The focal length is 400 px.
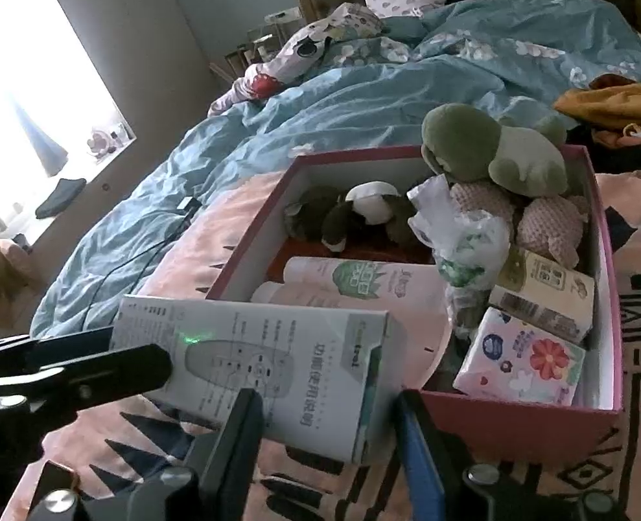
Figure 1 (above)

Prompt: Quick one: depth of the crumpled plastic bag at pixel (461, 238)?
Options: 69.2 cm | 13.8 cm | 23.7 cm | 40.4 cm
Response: 23.7 cm

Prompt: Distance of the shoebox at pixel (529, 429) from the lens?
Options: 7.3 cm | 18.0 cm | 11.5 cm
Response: 18.0 cm

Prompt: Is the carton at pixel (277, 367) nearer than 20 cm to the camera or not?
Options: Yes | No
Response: Yes

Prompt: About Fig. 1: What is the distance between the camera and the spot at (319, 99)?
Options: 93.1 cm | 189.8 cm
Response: 93.1 cm

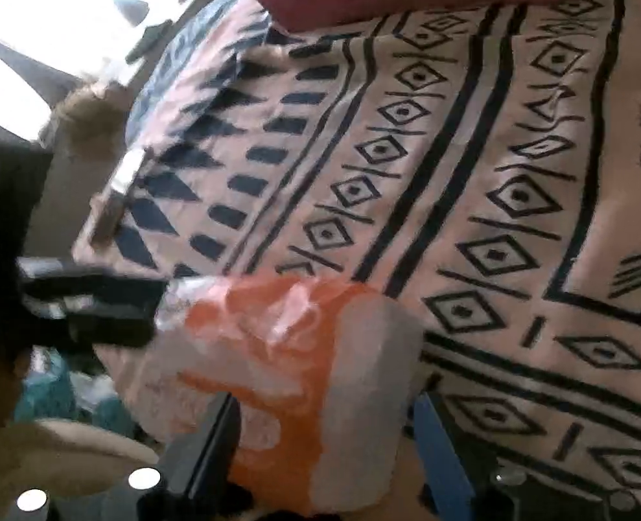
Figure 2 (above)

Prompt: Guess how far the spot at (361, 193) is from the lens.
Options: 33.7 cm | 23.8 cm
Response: 23.8 cm

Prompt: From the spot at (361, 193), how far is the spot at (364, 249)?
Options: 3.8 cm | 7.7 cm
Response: 3.8 cm

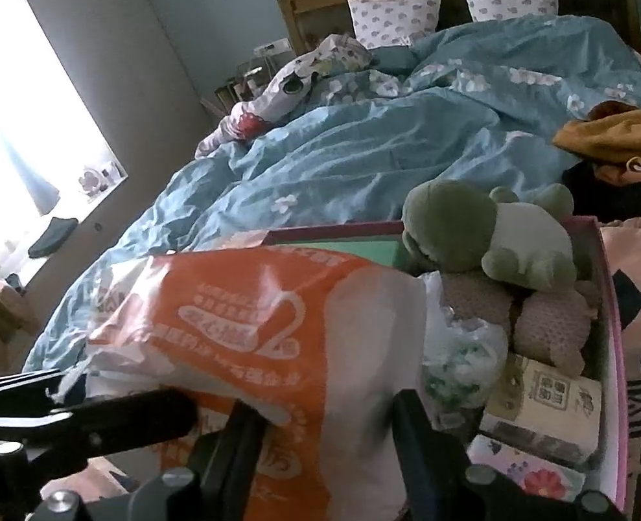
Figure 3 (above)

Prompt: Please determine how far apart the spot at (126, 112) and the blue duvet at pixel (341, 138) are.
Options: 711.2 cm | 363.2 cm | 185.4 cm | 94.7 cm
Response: 185.4 cm

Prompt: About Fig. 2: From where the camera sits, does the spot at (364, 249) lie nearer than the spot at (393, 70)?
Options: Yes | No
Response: Yes

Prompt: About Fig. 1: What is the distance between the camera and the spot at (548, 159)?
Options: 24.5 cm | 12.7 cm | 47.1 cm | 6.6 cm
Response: 24.5 cm

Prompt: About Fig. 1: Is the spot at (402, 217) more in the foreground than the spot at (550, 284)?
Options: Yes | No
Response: No

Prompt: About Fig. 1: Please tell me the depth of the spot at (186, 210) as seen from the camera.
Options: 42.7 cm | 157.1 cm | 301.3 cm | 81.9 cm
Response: 81.9 cm

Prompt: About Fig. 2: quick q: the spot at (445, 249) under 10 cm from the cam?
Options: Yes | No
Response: No

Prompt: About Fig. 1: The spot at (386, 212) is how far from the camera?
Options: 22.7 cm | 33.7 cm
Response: 33.7 cm

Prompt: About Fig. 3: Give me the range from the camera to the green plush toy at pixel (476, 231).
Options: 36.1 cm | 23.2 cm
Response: 23.2 cm

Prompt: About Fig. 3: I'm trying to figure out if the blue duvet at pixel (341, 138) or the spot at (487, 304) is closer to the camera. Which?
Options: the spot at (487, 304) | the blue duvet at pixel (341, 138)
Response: the spot at (487, 304)

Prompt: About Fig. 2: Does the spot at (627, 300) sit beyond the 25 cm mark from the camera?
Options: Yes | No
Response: No

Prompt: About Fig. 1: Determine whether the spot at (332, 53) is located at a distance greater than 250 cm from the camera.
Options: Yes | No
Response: No

